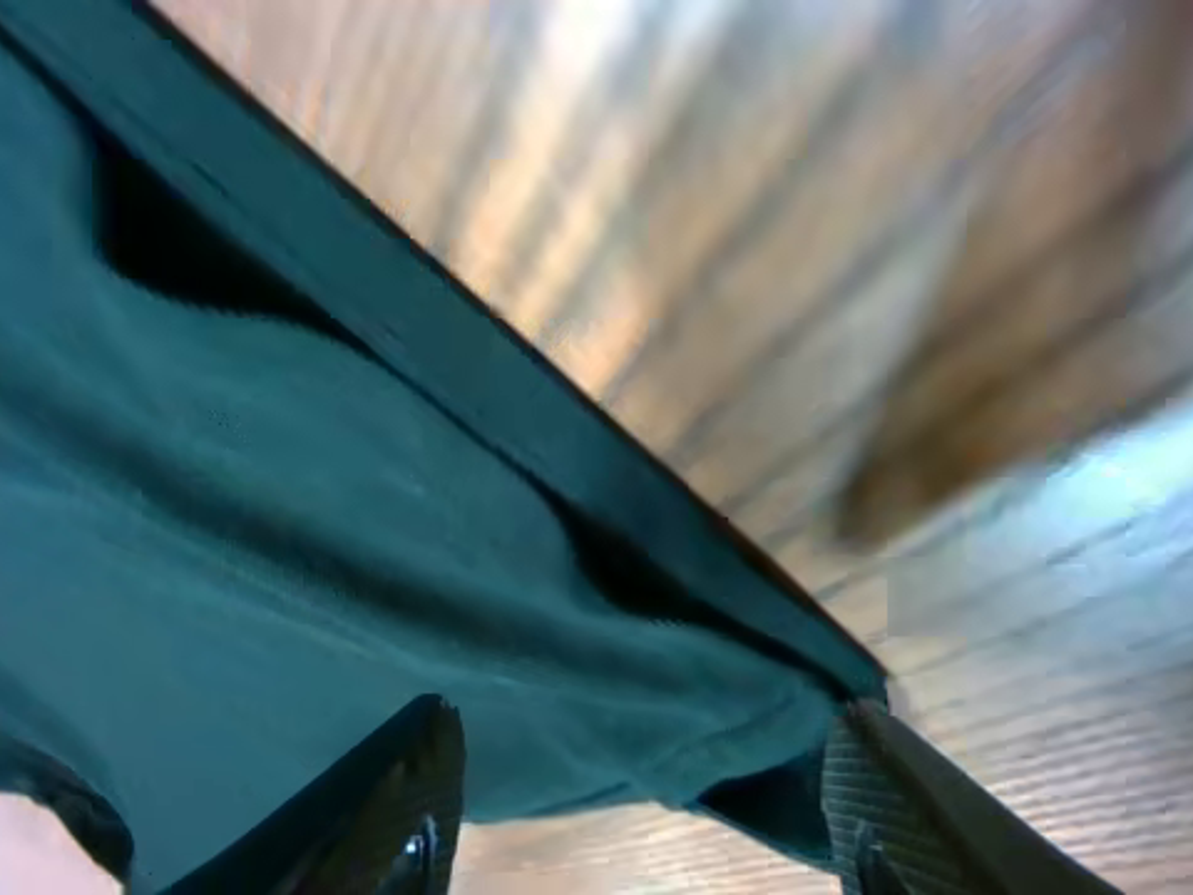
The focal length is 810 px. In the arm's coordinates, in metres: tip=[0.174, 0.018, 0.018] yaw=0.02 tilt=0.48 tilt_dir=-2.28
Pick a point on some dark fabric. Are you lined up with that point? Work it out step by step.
Dark fabric: at (205, 550)
Where the gripper would land: (709, 554)
Error right in the image ≈ -0.104 m
Error up in the image ≈ -0.041 m
Image right, in the arm's axes = (cos(yaw), sin(yaw)) = (cos(0.02), sin(0.02)) = (1.000, 0.020)
Image up, in the arm's axes = (-sin(yaw), cos(yaw)) = (-0.020, 1.000)
Move = error right * image right + error up * image up = -0.104 * (1.000, 0.020) + (-0.041) * (-0.020, 1.000) = (-0.103, -0.043) m
Goal = tip + move = (0.174, 0.018) + (-0.103, -0.043) = (0.071, -0.025) m
Length of the move = sqrt((-0.103)^2 + (-0.043)^2) = 0.112 m
Lined up (within 0.02 m)? 0.112 >= 0.02, so no
